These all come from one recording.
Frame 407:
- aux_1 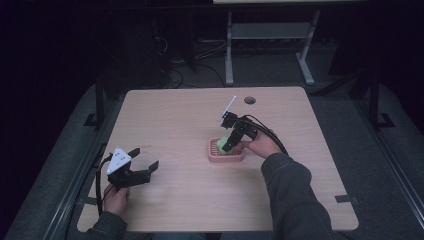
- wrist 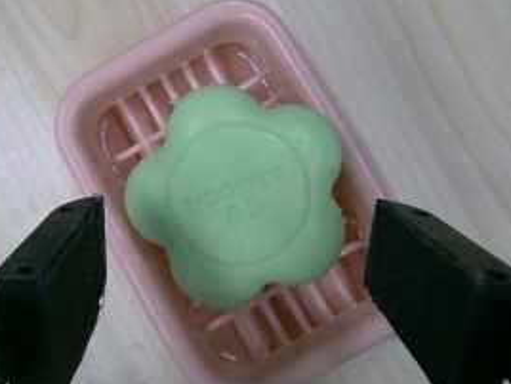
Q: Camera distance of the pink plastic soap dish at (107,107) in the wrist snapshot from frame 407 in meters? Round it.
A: About 0.14m.
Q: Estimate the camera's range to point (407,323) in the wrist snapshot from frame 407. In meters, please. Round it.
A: About 0.09m.
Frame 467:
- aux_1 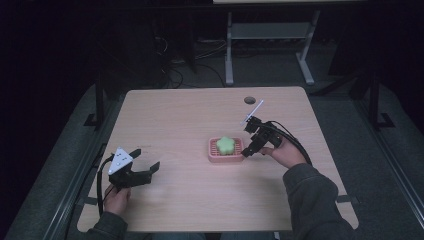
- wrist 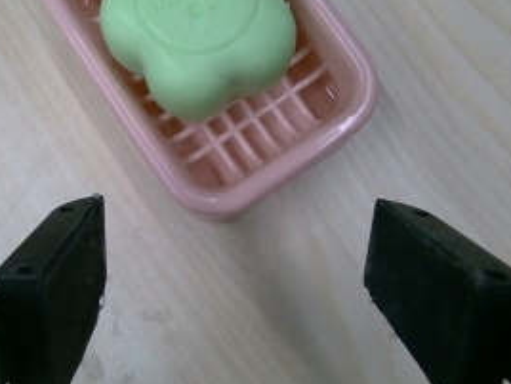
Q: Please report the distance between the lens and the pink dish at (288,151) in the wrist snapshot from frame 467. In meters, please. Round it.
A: About 0.15m.
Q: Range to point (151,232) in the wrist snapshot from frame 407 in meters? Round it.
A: About 0.11m.
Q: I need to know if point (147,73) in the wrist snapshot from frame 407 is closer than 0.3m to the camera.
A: Yes.
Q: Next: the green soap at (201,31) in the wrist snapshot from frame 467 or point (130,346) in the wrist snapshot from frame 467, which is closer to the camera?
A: The green soap at (201,31) in the wrist snapshot from frame 467.
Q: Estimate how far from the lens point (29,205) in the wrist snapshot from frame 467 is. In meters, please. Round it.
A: About 0.17m.
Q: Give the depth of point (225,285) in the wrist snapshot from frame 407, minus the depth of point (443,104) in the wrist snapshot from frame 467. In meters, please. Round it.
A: -0.07m.
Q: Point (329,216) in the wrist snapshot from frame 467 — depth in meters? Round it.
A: About 0.18m.
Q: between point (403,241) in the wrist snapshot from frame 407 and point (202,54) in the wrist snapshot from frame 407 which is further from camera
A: Point (202,54) in the wrist snapshot from frame 407.
